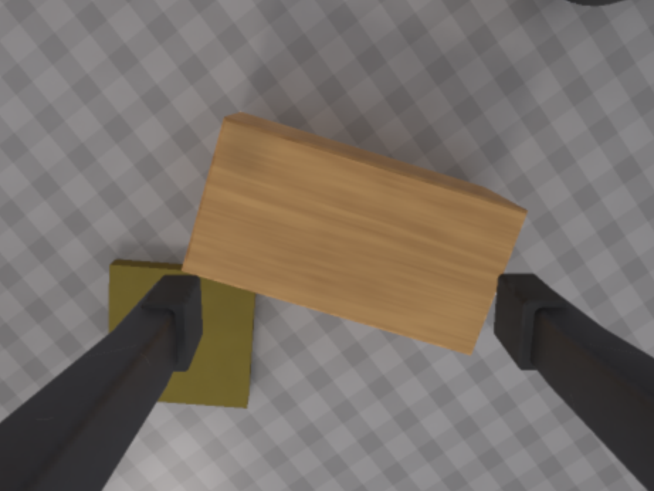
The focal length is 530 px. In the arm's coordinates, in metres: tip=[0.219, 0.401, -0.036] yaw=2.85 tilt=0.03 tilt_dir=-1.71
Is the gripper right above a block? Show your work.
Block: at (351, 233)
Spot straight below the gripper: (340, 263)
Error right in the picture ~ 0.002 m
Error up in the picture ~ 0.009 m
Picture right, in the arm's axes = (cos(yaw), sin(yaw)) = (cos(2.85), sin(2.85)) = (-0.958, 0.287)
Picture up, in the arm's axes = (-sin(yaw), cos(yaw)) = (-0.287, -0.958)
Move = error right * picture right + error up * picture up = 0.002 * (-0.958, 0.287) + 0.009 * (-0.287, -0.958) = (-0.004, -0.008) m
Target = tip + move = (0.219, 0.401) + (-0.004, -0.008) = (0.215, 0.393) m
Distance to move = sqrt((-0.004)**2 + (-0.008)**2) = 0.009 m
Lined up (within 0.02 m)? 0.009 < 0.02, so yes
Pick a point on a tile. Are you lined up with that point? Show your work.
Tile: at (220, 341)
Spot straight below the gripper: (340, 263)
Error right in the picture ~ -0.044 m
Error up in the picture ~ -0.042 m
Picture right, in the arm's axes = (cos(yaw), sin(yaw)) = (cos(2.85), sin(2.85)) = (-0.958, 0.287)
Picture up, in the arm's axes = (-sin(yaw), cos(yaw)) = (-0.287, -0.958)
Move = error right * picture right + error up * picture up = -0.044 * (-0.958, 0.287) + (-0.042) * (-0.287, -0.958) = (0.054, 0.028) m
Target = tip + move = (0.219, 0.401) + (0.054, 0.028) = (0.273, 0.429) m
Distance to move = sqrt(0.054**2 + 0.028**2) = 0.061 m
Lined up (within 0.02 m)? 0.061 >= 0.02, so no
